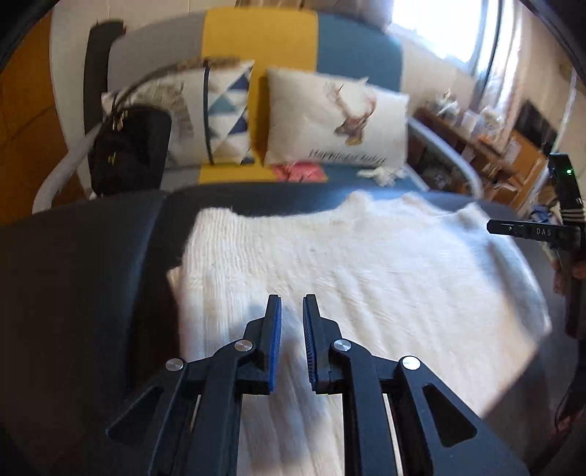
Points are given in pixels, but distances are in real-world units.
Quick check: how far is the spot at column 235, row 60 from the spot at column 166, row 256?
61.1 centimetres

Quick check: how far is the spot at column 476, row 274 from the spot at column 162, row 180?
72.9 centimetres

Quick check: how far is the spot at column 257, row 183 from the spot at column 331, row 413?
26.4 centimetres

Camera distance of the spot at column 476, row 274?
17.6 centimetres

